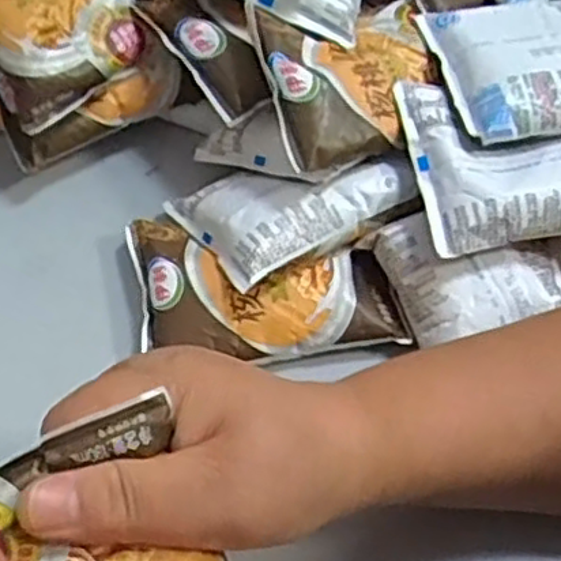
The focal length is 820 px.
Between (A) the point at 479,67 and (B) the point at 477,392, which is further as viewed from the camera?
(A) the point at 479,67

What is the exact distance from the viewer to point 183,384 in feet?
0.875

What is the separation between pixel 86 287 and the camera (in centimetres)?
44.1

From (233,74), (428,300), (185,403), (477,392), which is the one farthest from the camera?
(233,74)

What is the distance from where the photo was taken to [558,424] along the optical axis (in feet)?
1.015

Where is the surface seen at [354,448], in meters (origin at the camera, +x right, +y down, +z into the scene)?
(0.026, 0.058, 0.281)

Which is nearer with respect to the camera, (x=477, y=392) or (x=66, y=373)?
(x=477, y=392)

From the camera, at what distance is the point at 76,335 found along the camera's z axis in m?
0.428

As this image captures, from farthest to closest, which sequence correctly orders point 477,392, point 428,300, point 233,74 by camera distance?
point 233,74
point 428,300
point 477,392

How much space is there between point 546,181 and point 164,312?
0.638 ft

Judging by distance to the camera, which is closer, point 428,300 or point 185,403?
point 185,403

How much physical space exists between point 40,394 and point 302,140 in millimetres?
180

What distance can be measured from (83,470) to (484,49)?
29.0cm

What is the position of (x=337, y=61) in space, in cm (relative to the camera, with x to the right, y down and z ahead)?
(2.9, -11.1, 43.0)

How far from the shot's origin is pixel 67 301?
438mm

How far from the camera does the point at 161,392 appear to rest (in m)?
0.260

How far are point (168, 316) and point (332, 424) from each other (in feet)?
0.484

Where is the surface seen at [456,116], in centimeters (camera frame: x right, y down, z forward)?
(8.7, -8.0, 41.0)

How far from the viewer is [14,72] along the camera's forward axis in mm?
433

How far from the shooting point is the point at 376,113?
41.0cm

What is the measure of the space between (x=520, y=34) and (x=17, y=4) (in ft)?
0.836

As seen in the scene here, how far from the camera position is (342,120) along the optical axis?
404 millimetres

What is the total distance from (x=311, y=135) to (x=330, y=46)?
0.066 meters
